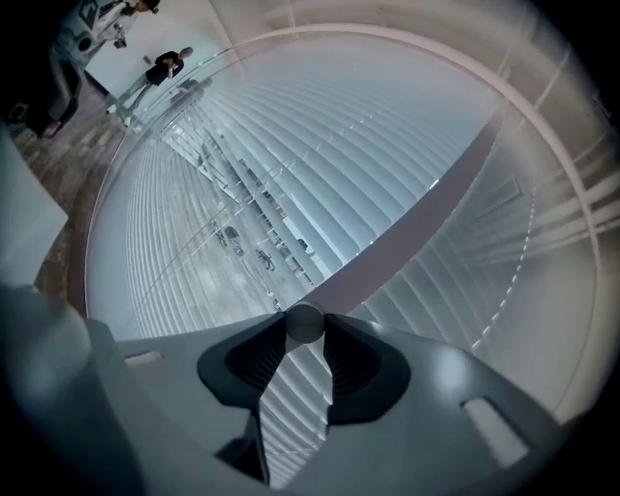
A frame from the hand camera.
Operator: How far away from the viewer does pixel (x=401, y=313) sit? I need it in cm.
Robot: Around 13.7 cm
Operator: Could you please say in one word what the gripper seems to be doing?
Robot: Grasping
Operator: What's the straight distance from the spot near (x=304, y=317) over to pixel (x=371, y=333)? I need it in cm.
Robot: Around 5.2 cm
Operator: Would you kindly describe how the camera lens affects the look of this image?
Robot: The image has strong fisheye distortion, with curved lines and dark corners.
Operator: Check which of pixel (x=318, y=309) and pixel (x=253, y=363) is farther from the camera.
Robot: Pixel (x=318, y=309)
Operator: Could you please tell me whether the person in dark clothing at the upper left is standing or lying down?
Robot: Standing up
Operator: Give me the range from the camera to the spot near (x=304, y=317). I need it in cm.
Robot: Around 10.7 cm
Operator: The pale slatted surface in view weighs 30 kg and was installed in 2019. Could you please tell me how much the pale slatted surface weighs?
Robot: The pale slatted surface weighs 30 kg.
